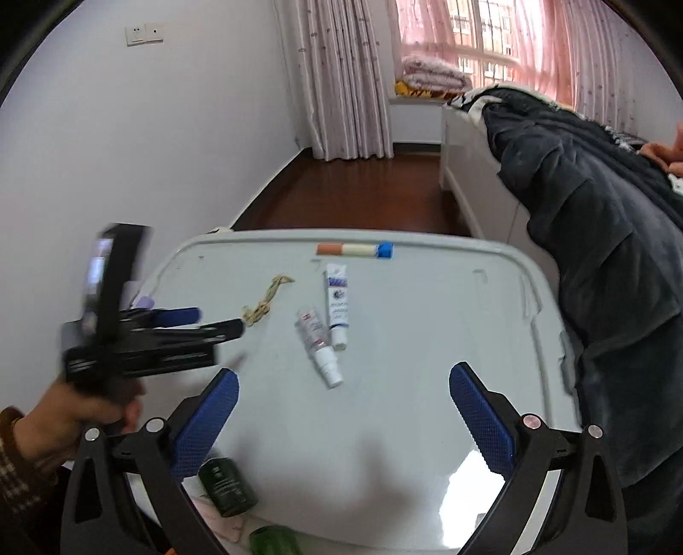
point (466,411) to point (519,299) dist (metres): 0.258
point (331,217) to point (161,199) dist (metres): 0.779
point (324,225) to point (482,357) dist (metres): 1.040
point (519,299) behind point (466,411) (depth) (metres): 0.188
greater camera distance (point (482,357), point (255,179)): point (255,179)
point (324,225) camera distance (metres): 1.175
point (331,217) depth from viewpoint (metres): 1.216
